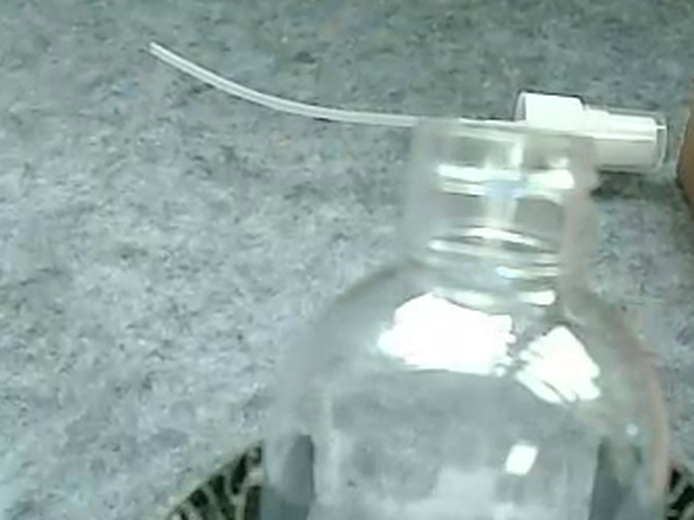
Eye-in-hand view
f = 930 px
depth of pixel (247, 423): 22.8 centimetres
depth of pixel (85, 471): 22.2 centimetres
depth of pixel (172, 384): 23.5 centimetres
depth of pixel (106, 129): 28.8 centimetres
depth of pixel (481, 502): 11.6 centimetres
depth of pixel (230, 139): 28.5 centimetres
